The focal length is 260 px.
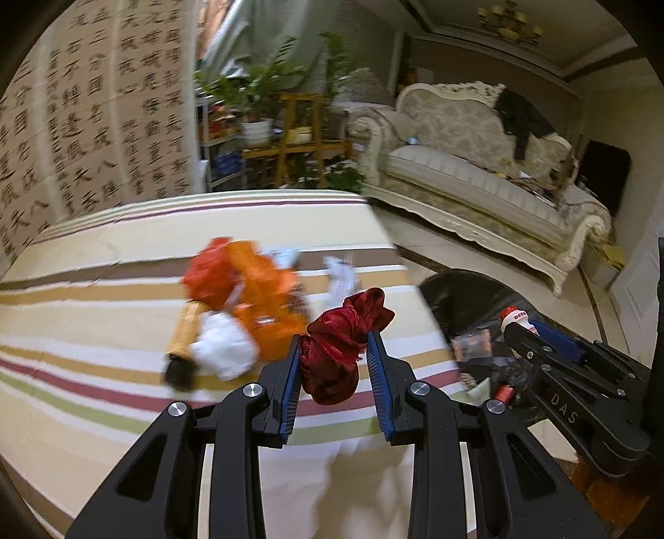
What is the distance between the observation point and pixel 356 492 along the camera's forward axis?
0.359ft

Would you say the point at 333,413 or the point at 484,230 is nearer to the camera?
the point at 333,413

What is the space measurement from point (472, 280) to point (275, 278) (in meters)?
0.361

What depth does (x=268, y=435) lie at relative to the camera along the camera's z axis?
64 mm

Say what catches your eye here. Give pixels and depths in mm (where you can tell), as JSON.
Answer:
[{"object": "striped table", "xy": [104, 299]}, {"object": "brown bottle", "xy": [183, 336], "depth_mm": 155}, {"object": "crumpled dark red ribbon", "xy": [338, 344], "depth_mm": 112}, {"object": "white crumpled wad", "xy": [222, 353], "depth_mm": 140}, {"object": "orange plastic bags", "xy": [249, 282], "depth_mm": 159}]

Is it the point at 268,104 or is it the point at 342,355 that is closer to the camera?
the point at 342,355

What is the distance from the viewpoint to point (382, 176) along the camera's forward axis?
154.6 centimetres

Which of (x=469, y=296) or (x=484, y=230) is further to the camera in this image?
(x=484, y=230)

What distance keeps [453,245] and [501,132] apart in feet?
3.475

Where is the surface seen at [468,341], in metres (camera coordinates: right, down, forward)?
(0.217, 0.102, 0.367)

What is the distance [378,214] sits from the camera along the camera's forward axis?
1.676 meters

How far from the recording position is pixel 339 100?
2.428m

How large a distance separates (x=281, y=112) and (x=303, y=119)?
15.3cm

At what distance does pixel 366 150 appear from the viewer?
150.8cm

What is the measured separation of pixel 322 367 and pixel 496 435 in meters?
0.074

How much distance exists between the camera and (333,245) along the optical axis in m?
0.287

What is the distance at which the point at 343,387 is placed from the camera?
0.108m

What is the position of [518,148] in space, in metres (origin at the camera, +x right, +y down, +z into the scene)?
(1.384, -0.984, 1.359)
